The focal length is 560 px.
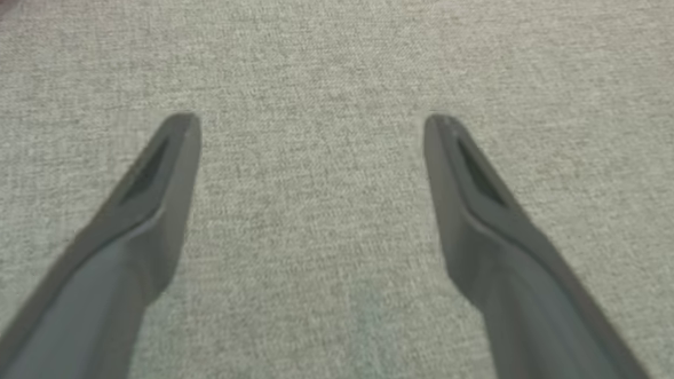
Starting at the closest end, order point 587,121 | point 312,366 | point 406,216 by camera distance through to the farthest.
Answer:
1. point 312,366
2. point 406,216
3. point 587,121

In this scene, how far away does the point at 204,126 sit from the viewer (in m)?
0.158

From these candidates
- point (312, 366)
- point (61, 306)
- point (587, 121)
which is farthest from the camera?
point (587, 121)

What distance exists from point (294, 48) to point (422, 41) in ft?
0.148

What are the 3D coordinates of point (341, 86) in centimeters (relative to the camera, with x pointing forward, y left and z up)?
(17.3, -0.2, 3.2)

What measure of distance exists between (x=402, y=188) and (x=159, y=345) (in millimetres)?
75

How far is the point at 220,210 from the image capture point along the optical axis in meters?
0.146

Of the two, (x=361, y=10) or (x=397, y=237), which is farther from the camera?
(x=361, y=10)

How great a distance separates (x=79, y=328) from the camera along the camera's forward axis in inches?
2.68

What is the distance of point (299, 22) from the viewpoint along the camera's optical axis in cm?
18.5

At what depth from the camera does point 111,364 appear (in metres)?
0.073

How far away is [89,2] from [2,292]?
99 millimetres

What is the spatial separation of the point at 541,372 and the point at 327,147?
10.1 cm

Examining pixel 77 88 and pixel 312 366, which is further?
pixel 77 88

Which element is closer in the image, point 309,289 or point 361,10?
point 309,289

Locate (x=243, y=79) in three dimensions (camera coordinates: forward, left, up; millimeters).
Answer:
(168, 29, 34)

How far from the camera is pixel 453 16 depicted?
0.200 meters

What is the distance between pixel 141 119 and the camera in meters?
0.155

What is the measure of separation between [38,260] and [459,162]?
10.1cm

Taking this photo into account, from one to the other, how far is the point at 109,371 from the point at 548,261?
58 millimetres

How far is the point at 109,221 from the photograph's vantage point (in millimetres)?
79

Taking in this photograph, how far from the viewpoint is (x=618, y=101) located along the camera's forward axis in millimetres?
191

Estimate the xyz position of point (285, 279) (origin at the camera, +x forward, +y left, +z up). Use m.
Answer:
(0.142, 0.013, -0.022)
